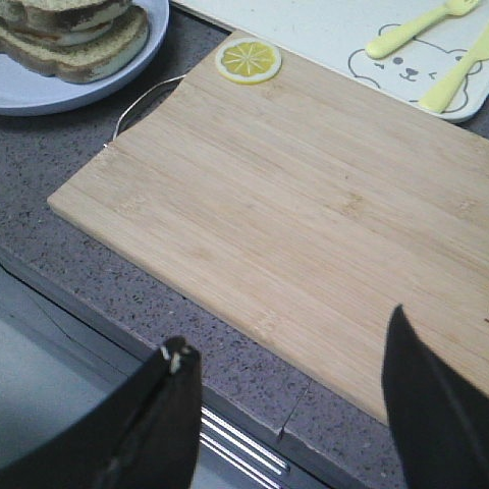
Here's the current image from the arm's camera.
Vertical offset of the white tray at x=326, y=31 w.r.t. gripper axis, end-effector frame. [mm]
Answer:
83 mm up in the tool frame.
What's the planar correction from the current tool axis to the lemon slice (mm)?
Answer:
Adjust 34 mm left and 57 mm up.
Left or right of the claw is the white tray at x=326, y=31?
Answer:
Confirmed: right.
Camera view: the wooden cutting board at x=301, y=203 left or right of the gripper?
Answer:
I'd say right.
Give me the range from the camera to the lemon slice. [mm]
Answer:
Estimated at 445 mm.
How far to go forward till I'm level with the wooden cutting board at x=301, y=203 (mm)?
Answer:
Roughly 256 mm ahead of the tips.
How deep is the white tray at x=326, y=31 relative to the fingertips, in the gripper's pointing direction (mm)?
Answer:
Still 438 mm.
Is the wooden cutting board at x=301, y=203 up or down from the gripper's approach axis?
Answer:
Go down.
